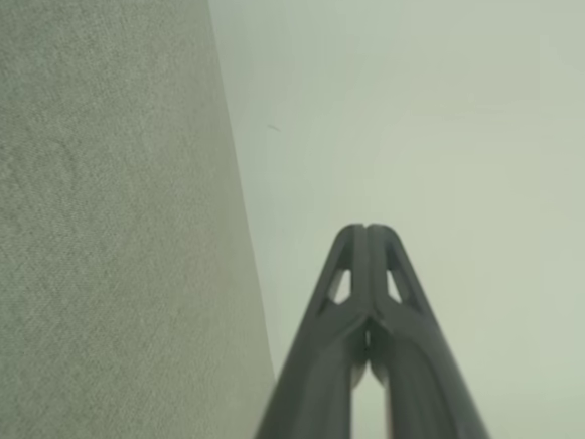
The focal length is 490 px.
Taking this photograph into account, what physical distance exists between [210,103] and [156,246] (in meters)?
0.15

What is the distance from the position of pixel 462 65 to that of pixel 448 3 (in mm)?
63

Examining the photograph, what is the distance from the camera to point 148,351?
0.902 feet

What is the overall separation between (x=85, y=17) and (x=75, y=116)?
0.139 ft

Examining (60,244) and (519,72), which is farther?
(519,72)

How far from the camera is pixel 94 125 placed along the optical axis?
21.9 cm

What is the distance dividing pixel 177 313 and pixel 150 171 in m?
0.09

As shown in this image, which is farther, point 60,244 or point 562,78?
point 562,78

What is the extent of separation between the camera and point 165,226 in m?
0.30

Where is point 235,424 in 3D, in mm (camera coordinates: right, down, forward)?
(-52, 189, 452)

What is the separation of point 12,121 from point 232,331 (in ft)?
1.01

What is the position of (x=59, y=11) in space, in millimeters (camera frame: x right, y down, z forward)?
(-88, -79, 194)

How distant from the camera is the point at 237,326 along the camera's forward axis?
0.46 metres

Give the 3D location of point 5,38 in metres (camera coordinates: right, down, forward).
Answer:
(-0.095, -0.060, 0.170)

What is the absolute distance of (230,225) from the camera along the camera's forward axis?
453 mm

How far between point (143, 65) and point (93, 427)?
179mm

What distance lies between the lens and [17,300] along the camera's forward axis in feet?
0.59

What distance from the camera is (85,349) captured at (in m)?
0.22

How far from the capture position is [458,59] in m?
0.48

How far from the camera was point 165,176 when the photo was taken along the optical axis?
0.29 m
